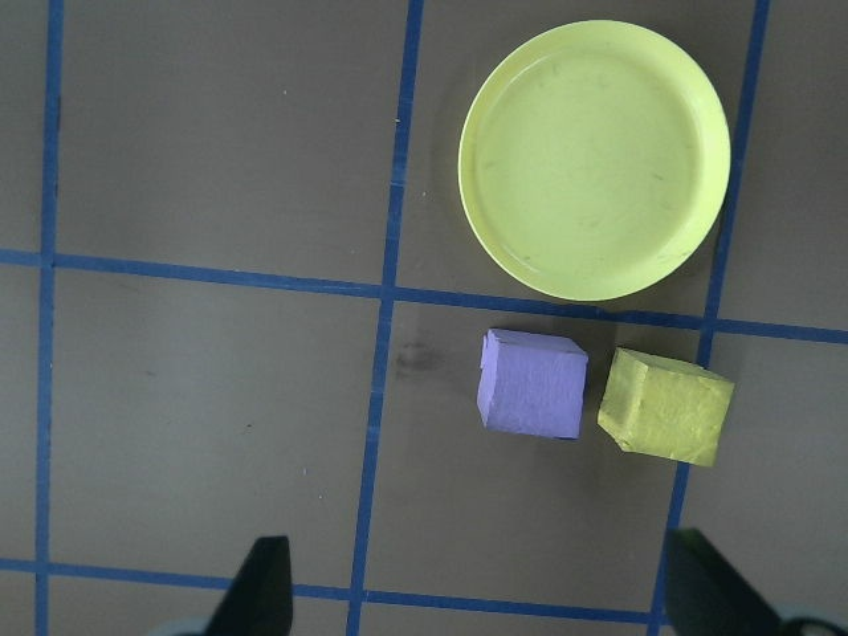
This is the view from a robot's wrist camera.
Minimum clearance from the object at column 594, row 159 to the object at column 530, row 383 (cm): 2.7
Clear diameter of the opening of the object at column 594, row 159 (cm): 17.5
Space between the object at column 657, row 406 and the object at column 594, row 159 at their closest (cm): 3.6
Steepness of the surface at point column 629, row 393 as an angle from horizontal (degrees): 87
